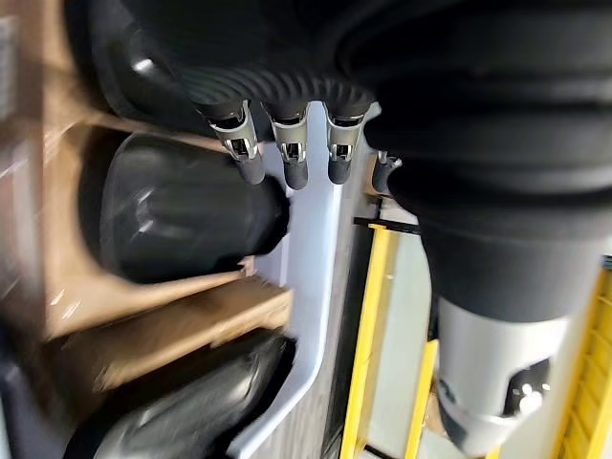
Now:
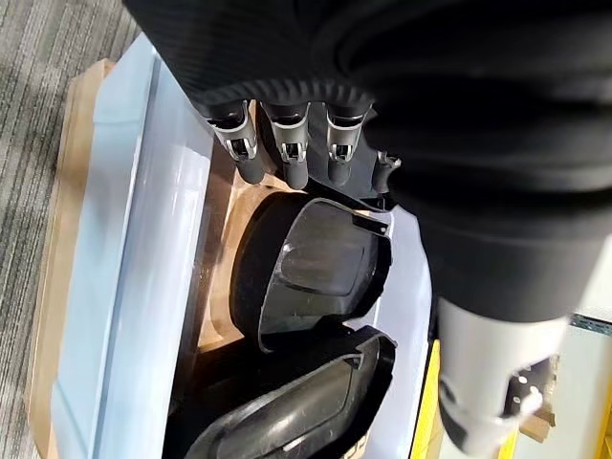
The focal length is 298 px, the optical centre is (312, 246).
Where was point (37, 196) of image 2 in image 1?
out of view
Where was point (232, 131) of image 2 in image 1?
on the gripper
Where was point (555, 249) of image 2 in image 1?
on the gripper
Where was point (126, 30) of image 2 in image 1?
out of view
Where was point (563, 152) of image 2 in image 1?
on the gripper
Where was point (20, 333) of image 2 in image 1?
out of view
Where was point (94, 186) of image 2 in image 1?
out of view
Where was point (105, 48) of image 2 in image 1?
out of view
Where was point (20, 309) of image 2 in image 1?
out of view
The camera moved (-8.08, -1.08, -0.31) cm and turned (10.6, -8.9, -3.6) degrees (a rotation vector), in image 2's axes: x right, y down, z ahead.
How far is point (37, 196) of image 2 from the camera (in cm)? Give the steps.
Same point in image 1: out of view, so can't triangulate
Estimated depth ≈ 51.4 cm
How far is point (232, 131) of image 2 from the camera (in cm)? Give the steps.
Same point in image 1: it moves with the camera, so can't triangulate
Estimated depth ≈ 13.0 cm
